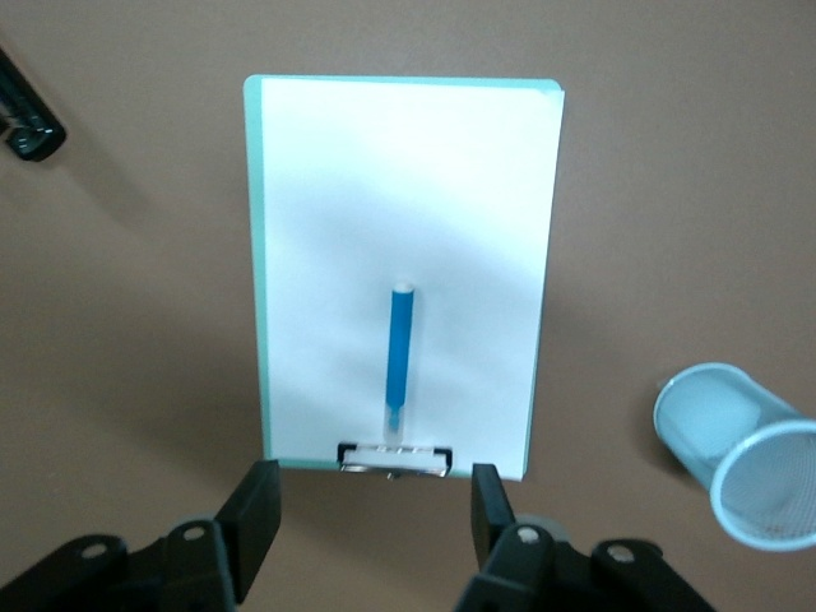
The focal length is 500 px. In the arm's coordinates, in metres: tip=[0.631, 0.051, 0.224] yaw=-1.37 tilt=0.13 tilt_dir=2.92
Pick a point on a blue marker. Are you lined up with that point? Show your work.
Blue marker: pixel (403, 292)
Going straight down, the gripper lands at: (408, 320)
Offset right in the image ≈ -0.004 m
Offset up in the image ≈ 0.022 m
Image right, in the arm's axes = (cos(yaw), sin(yaw)) = (cos(-1.37), sin(-1.37)) = (0.199, -0.980)
Image up, in the arm's axes = (-sin(yaw), cos(yaw)) = (0.980, 0.199)
Move = offset right × image right + offset up × image up = -0.004 × (0.199, -0.980) + 0.022 × (0.980, 0.199) = (0.021, 0.008) m
New position = tip + move = (0.631, 0.051) + (0.021, 0.008) = (0.652, 0.059) m
Length of the move = √(0.021² + 0.008²) = 0.022 m
Lined up (within 0.02 m)? 0.022 ≥ 0.02, so no
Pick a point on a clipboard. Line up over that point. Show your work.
Clipboard: pixel (389, 181)
Going straight down, the gripper lands at: (408, 320)
Offset right in the image ≈ -0.013 m
Offset up in the image ≈ 0.103 m
Image right, in the arm's axes = (cos(yaw), sin(yaw)) = (cos(-1.37), sin(-1.37)) = (0.199, -0.980)
Image up, in the arm's axes = (-sin(yaw), cos(yaw)) = (0.980, 0.199)
Move = offset right × image right + offset up × image up = -0.013 × (0.199, -0.980) + 0.103 × (0.980, 0.199) = (0.098, 0.033) m
New position = tip + move = (0.631, 0.051) + (0.098, 0.033) = (0.729, 0.084) m
Length of the move = √(0.098² + 0.033²) = 0.103 m
Lined up before the move (within 0.02 m)? 0.103 ≥ 0.02, so no
